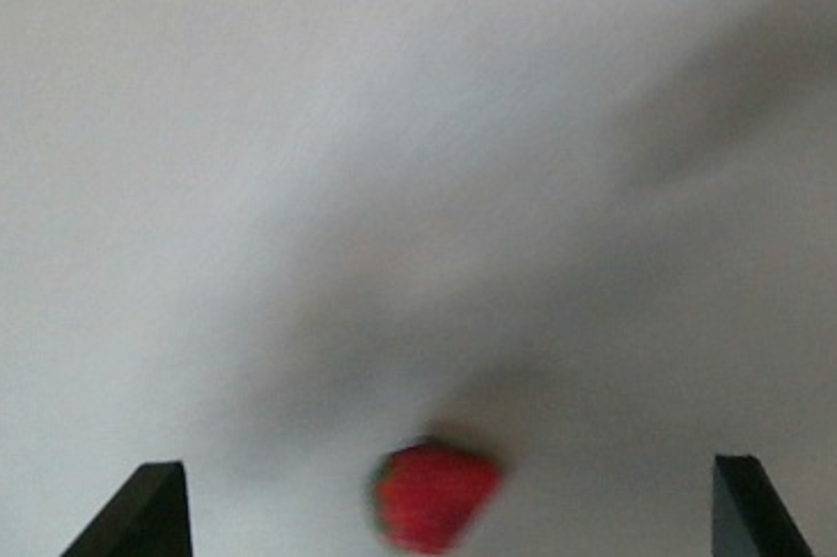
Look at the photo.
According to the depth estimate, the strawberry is 0.27m from the camera.
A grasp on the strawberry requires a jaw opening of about 0.03m.
